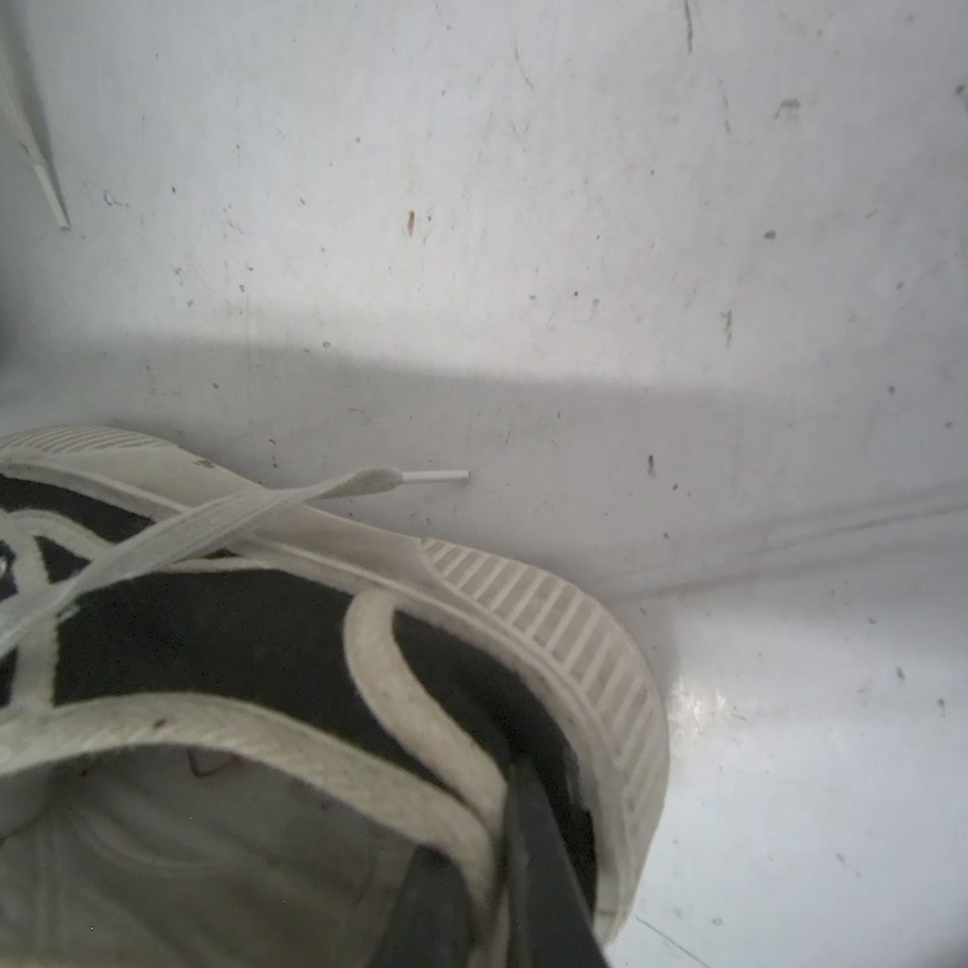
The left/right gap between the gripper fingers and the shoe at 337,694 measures 2.5 centimetres to the left.
